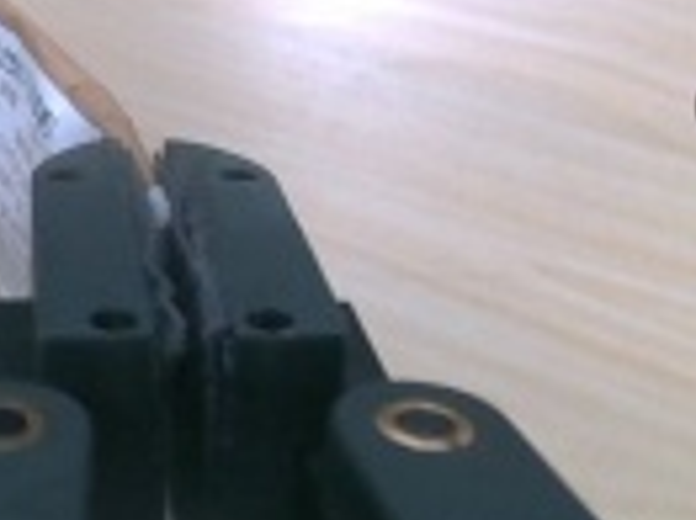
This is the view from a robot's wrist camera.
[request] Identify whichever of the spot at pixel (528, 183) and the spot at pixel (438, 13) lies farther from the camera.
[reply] the spot at pixel (438, 13)
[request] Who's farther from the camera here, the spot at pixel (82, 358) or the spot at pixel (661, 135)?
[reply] It would be the spot at pixel (661, 135).
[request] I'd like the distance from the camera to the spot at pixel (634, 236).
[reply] About 36.2 cm.
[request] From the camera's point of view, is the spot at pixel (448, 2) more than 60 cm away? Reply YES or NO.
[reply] NO.
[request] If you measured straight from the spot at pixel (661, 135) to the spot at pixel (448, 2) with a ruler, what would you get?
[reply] Best guess: 9.6 cm.
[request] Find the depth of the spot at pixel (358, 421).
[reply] Depth: 7.5 cm.
